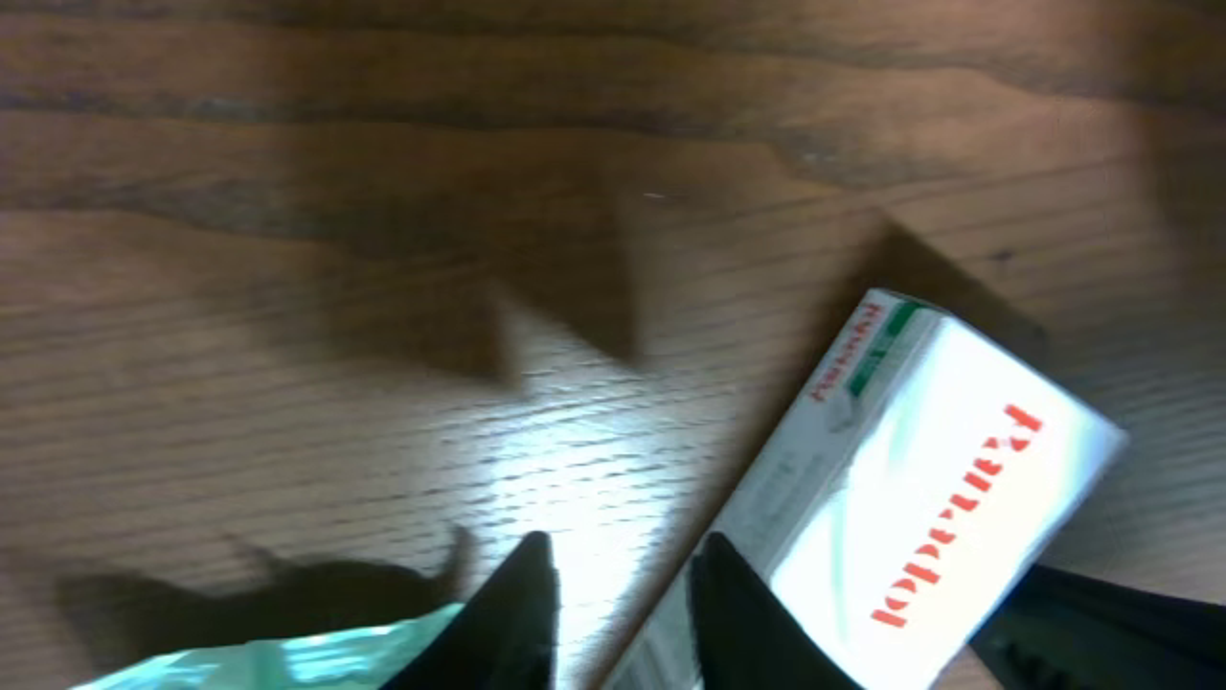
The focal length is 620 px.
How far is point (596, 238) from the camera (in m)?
0.115
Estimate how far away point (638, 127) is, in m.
0.111
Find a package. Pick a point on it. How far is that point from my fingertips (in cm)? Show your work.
Where the fingertips would meet: at (611, 566), depth ≈ 9.5 cm
Package: at (933, 459), depth ≈ 11.0 cm
Ahead = object depth - fingertip depth = 11.0 - 9.5 = 1.5 cm
Right of the fingertips ≈ 5.7 cm
Down from the fingertips ≈ -1.4 cm
Distance = sqrt(ahead^2 + right^2 + down^2) = sqrt(1.5^2 + 5.7^2 + (-1.4)^2) = 6.1 cm
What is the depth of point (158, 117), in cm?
9.9
